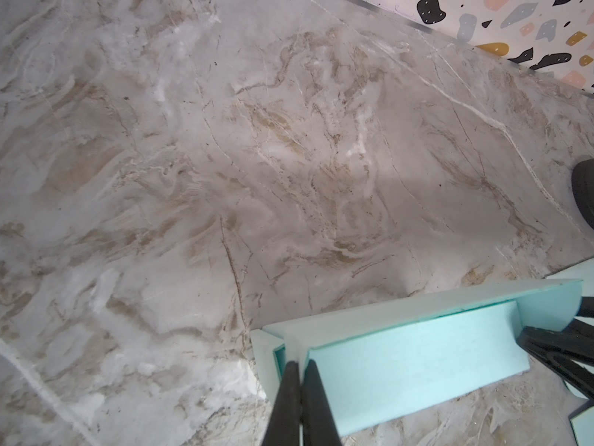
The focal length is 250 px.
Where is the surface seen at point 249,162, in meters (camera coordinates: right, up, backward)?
(-0.045, 0.052, -0.239)

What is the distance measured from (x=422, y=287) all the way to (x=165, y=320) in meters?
0.241

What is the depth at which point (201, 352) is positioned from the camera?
0.623 ft

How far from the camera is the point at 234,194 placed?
22.7cm

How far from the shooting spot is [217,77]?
9.92 inches

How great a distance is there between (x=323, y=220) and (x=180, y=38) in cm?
21.5

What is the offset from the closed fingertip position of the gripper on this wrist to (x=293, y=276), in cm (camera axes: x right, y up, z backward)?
(-0.4, 0.9, -13.2)

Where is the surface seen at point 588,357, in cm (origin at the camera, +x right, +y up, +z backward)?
(14.0, -6.0, -11.6)

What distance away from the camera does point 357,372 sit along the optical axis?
0.112 m

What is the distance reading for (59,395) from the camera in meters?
0.163

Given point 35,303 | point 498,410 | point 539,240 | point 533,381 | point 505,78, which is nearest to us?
point 35,303

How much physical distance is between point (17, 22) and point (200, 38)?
5.46 inches

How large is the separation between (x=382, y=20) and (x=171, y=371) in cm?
43.7

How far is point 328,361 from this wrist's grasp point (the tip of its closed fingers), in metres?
0.022

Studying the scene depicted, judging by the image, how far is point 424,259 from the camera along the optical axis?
0.267m

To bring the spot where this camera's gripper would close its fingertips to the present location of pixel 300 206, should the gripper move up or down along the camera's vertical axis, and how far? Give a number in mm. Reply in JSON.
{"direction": "up", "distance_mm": 69}

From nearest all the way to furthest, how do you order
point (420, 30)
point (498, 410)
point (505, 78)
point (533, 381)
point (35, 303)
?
point (35, 303) < point (498, 410) < point (533, 381) < point (420, 30) < point (505, 78)

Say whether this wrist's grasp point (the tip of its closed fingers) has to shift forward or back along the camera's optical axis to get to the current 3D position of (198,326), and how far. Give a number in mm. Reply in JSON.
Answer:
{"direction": "forward", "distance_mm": 102}

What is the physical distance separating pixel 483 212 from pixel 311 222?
0.743 feet

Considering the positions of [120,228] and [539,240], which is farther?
[539,240]

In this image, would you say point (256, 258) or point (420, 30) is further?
point (420, 30)

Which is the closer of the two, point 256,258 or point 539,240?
point 256,258

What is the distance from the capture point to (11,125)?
0.638 ft

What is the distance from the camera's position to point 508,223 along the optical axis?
0.315 meters

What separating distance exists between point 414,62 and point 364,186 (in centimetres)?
19.5

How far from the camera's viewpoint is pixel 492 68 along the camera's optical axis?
384mm

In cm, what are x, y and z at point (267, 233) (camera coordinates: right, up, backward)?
(-2.7, -0.9, -22.7)
